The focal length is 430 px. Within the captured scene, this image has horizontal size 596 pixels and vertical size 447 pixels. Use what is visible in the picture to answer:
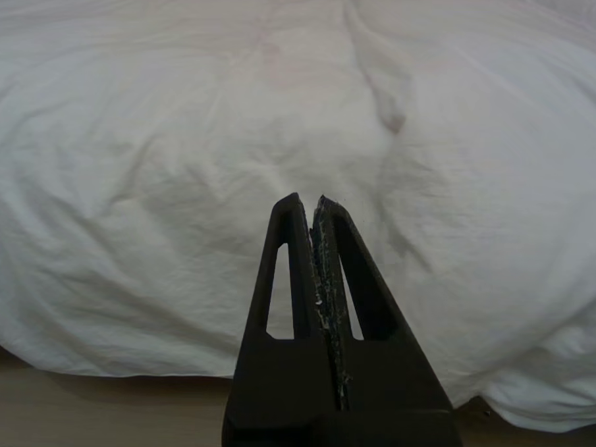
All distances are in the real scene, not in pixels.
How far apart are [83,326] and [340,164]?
427mm

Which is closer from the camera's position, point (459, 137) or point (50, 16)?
point (459, 137)

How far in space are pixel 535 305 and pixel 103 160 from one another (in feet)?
1.725

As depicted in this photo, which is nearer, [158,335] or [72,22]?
[158,335]

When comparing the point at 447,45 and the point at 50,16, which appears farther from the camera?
the point at 50,16

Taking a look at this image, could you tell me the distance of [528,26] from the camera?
60.8 centimetres

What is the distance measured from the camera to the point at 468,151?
45.4 cm

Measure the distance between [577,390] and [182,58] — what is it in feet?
2.189

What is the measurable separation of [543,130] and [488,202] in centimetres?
10.0

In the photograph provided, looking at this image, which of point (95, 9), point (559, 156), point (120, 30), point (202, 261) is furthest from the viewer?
point (95, 9)

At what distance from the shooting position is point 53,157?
54.5 cm

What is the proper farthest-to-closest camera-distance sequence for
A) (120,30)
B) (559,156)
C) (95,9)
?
(95,9) → (120,30) → (559,156)

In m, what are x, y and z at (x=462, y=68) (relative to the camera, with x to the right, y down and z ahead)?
(0.189, -0.178, 0.501)

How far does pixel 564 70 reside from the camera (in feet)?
1.616

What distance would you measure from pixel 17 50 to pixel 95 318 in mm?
441

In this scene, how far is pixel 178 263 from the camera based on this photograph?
563 mm

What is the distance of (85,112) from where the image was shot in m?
0.562

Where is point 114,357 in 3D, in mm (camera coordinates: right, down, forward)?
(-274, 199, 622)

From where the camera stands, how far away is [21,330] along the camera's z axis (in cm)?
60.8

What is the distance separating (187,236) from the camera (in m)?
0.553

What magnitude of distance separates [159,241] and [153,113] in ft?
0.554

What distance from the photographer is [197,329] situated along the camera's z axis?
59.5 cm

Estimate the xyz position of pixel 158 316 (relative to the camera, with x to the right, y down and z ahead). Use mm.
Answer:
(-197, 131, 592)
